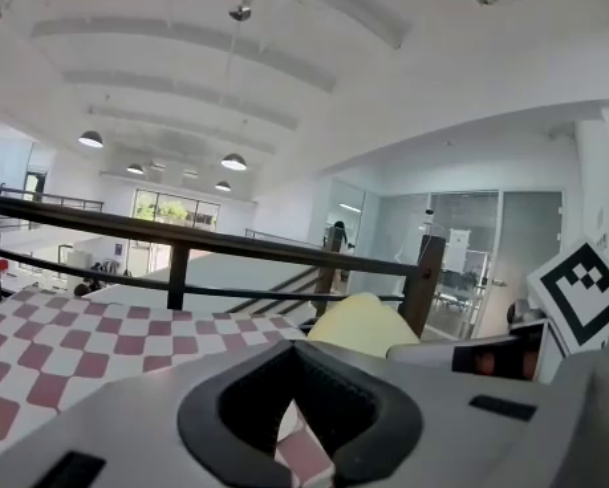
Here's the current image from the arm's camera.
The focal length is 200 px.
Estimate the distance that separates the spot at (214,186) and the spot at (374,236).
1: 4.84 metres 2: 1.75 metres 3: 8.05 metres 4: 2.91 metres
1: 4.84 metres
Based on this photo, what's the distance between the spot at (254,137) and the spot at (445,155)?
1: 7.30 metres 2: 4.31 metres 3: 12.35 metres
2: 4.31 metres
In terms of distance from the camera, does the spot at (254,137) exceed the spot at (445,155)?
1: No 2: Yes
2: Yes
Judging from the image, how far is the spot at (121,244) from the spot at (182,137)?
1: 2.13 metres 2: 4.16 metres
2: 4.16 metres
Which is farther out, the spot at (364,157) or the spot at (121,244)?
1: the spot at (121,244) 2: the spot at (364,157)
1: the spot at (121,244)
